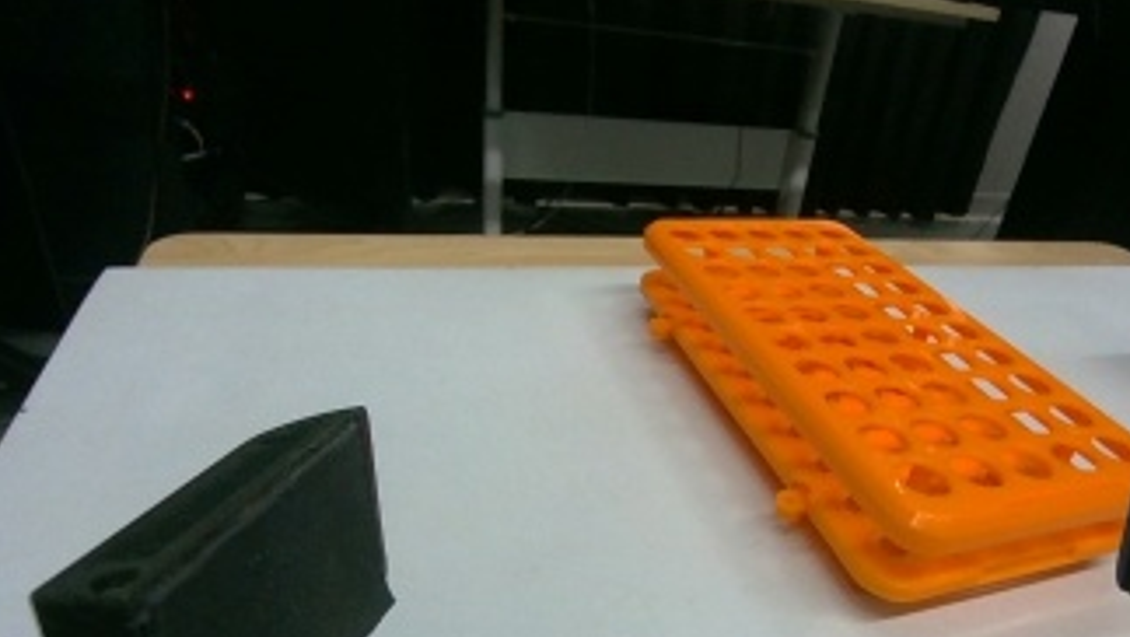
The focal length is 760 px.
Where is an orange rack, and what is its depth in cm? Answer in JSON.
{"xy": [953, 467], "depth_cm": 25.2}
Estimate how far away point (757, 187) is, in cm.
192.8
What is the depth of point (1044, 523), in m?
0.245
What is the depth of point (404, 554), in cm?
24.9
